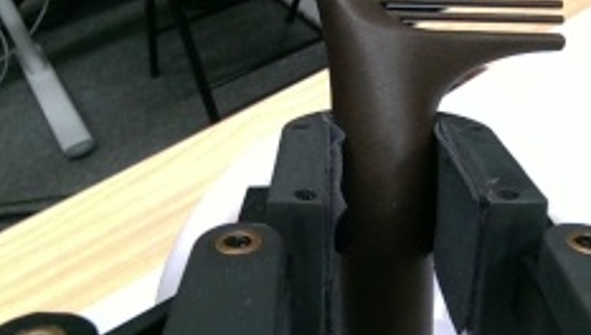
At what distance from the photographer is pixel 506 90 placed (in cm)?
34.5

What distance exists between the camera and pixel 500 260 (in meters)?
0.078

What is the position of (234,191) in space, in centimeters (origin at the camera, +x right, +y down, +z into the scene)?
(-1.3, 0.5, 12.2)

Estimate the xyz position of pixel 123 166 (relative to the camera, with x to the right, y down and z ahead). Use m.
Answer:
(-0.383, -0.003, 1.278)

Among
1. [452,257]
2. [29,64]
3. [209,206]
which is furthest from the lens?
[29,64]

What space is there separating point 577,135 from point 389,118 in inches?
10.26

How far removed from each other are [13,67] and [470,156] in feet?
5.668

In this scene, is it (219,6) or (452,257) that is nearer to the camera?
(452,257)

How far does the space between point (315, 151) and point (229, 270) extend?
3.0cm

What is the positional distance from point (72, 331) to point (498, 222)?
56 mm

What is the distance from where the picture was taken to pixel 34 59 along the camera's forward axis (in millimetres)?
1476

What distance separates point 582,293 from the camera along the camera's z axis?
6.2cm

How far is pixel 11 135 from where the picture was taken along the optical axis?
138.5 centimetres

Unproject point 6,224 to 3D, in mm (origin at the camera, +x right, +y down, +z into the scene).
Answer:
(-590, 117, 1188)

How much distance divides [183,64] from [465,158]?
1500 mm

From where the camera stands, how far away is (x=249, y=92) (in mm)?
1387

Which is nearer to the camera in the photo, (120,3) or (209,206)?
(209,206)

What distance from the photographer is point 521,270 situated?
3.08 inches

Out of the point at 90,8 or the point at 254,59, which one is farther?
the point at 90,8

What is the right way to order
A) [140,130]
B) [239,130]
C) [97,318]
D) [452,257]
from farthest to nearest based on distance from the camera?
[140,130] → [239,130] → [97,318] → [452,257]

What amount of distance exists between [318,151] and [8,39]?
1.804m

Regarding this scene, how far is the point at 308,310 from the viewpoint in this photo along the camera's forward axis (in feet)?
0.271

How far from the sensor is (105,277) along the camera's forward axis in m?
0.304
